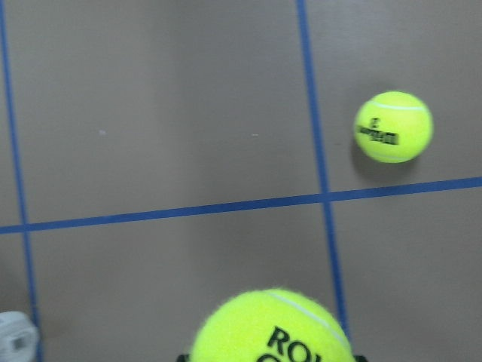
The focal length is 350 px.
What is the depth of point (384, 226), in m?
0.375
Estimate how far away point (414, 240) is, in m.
0.368
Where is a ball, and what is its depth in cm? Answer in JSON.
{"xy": [394, 126], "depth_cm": 31.1}
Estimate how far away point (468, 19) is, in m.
0.358
